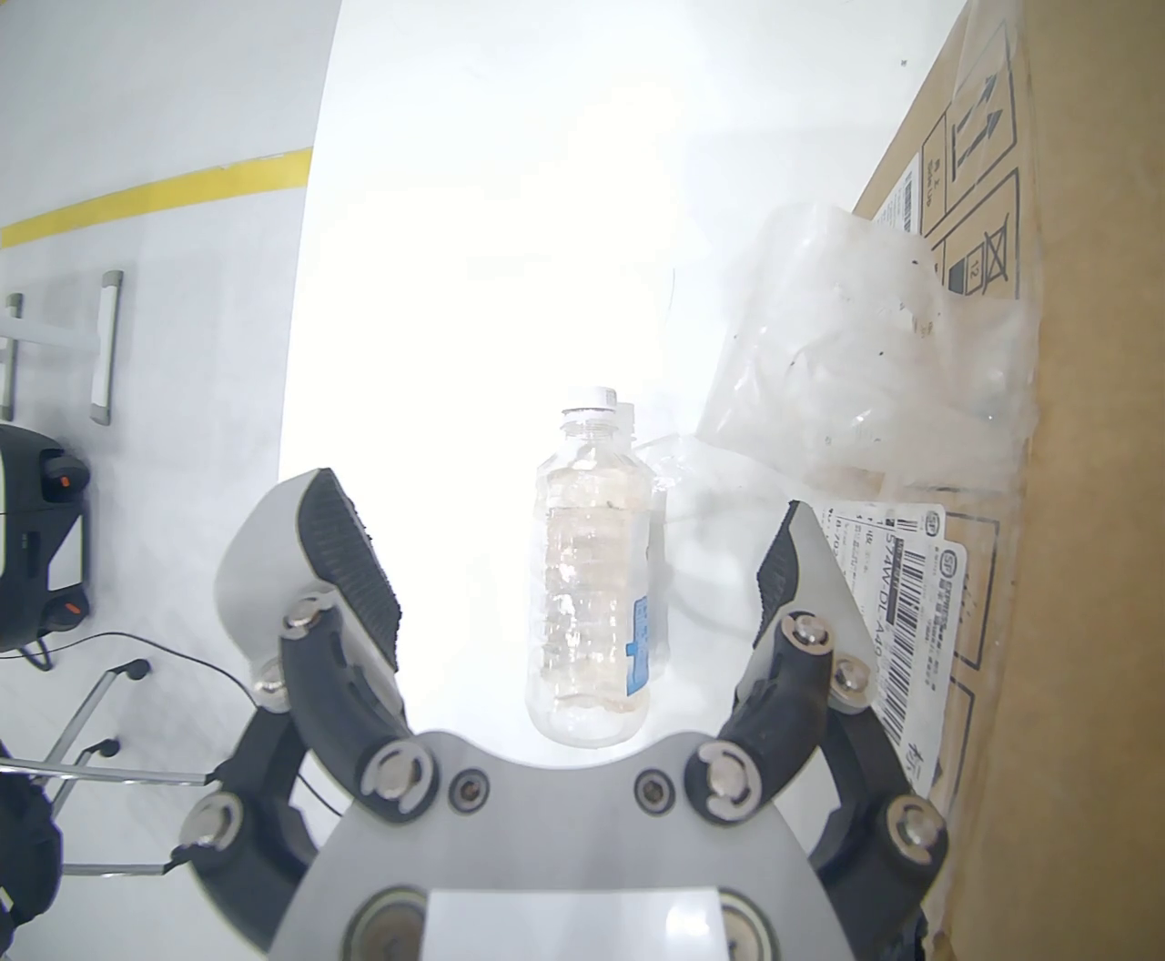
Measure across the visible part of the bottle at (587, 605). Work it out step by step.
Physical size ≈ 18.5 cm
Opposite edges: (586, 746), (591, 388)
Size in pixels = sqrt((591 - 586)^2 + (746 - 388)^2) = 358 px
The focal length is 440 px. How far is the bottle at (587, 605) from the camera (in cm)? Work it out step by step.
Depth = focal length * physical size / size in pixels = 440 * 18.5 / 358 = 22.7 cm
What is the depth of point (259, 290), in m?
1.06
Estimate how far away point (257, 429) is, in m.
1.07
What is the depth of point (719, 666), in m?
0.24
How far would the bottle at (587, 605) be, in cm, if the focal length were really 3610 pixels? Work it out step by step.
Depth = focal length * physical size / size in pixels = 3610 * 18.5 / 358 = 186.6 cm
